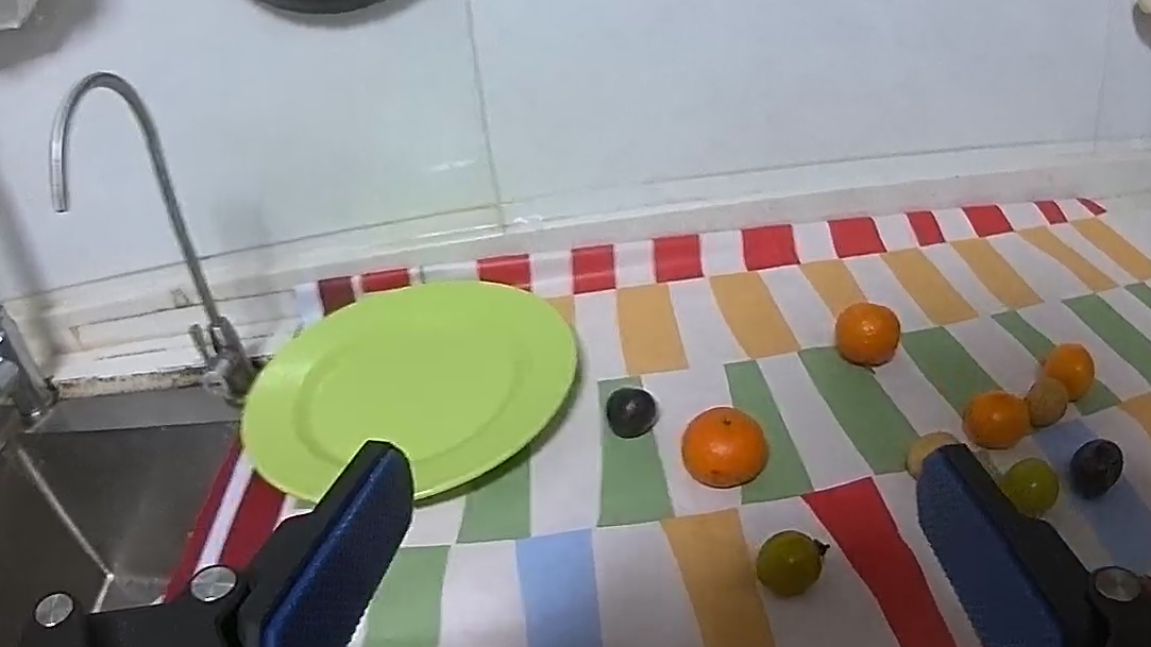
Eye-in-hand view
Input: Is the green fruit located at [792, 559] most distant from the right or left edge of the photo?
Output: left
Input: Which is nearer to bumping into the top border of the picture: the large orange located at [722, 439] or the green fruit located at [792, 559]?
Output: the large orange
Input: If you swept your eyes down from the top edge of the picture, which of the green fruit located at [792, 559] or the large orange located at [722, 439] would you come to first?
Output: the large orange
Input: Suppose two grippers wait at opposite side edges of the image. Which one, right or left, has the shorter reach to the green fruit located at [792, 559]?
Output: right
